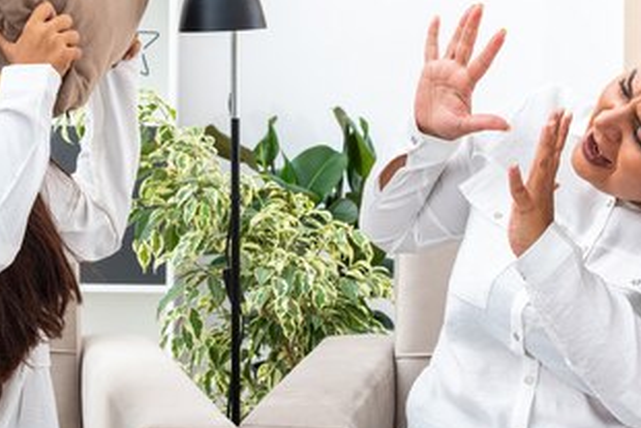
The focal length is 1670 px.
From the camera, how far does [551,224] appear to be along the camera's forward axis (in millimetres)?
1799

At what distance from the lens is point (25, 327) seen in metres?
1.93

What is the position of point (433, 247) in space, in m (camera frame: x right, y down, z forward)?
(0.15, 0.04, 2.24)

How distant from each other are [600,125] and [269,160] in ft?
7.66

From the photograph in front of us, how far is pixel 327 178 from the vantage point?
13.2 ft

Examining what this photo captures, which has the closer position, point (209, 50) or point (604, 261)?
point (604, 261)

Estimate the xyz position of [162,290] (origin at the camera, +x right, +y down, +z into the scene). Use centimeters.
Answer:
(-40, 19, 419)

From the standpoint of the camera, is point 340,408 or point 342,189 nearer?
point 340,408

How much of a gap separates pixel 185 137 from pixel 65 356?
123 centimetres

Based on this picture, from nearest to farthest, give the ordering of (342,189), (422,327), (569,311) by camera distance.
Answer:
(569,311), (422,327), (342,189)

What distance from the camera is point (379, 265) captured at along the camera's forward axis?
12.7 ft

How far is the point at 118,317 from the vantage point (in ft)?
14.3

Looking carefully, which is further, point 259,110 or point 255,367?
point 259,110

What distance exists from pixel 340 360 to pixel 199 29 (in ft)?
2.48

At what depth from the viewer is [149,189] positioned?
3.51 m

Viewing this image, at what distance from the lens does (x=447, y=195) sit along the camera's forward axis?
84.6 inches

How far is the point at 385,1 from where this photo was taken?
439 centimetres

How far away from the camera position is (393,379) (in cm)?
241

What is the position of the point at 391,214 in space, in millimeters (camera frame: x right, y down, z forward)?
(91, 0, 2143)

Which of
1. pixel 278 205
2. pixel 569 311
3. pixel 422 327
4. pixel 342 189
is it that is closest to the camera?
pixel 569 311

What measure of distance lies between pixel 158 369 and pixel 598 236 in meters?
0.60

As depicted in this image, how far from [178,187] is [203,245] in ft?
0.46

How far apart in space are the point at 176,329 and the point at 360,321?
15.8 inches
